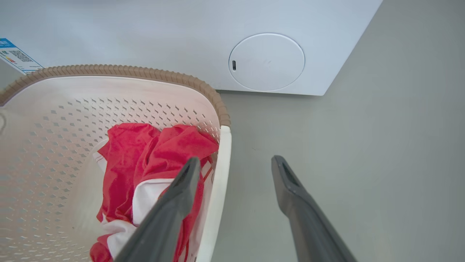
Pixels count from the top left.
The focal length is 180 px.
Operator: teleop here, will the round hatch fit between the pads at 230 millimetres open?
Robot: yes
Operator: Give me the direct distance from the white washer to the round hatch. A rough figure will do.
Robot: 170 millimetres
Operator: Estimate the camera's range to the white washer. A rough figure will do.
Robot: 228 millimetres
